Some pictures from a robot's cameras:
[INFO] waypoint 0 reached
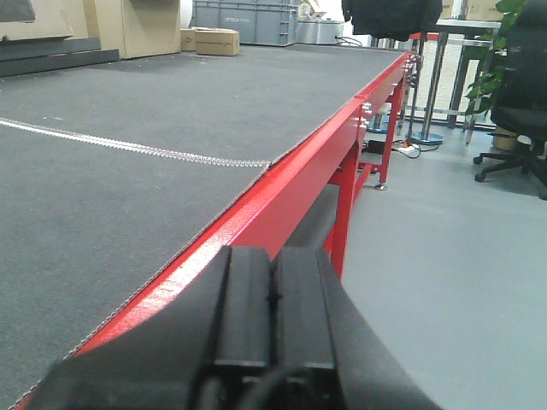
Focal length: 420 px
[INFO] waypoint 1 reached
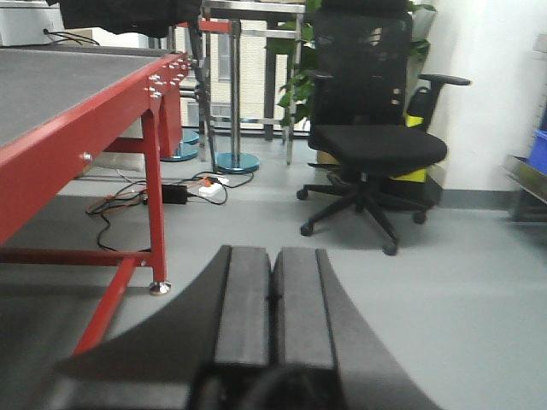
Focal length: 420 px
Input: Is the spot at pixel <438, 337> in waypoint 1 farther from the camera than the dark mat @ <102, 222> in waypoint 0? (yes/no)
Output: Yes.
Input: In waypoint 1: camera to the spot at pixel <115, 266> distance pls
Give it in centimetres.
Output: 149.5 cm.
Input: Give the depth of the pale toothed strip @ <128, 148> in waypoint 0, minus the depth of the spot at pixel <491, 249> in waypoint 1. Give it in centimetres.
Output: -127.6 cm.
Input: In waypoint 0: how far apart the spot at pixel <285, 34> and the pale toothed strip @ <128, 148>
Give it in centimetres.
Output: 212.7 cm.
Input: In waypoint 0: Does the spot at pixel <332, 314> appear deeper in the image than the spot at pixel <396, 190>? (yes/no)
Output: No.
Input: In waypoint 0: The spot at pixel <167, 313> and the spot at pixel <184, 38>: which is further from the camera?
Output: The spot at pixel <184, 38>.
